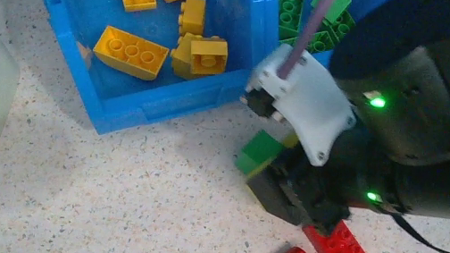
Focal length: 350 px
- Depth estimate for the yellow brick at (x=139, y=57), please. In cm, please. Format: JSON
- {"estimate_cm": 33.4}
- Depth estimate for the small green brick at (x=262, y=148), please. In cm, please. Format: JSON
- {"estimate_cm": 31.6}
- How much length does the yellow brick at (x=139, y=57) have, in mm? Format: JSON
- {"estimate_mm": 62}
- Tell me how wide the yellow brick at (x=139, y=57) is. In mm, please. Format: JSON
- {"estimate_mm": 36}
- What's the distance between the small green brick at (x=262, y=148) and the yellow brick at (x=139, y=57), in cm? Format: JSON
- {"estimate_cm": 14.9}
